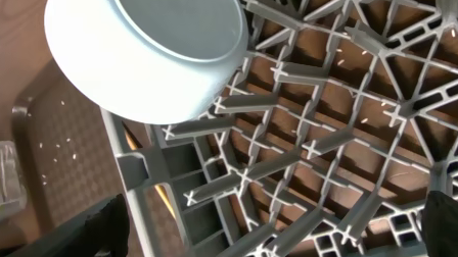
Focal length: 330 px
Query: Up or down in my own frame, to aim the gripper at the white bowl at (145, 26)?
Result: up
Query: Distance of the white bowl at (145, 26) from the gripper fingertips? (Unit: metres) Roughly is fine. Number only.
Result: 0.12
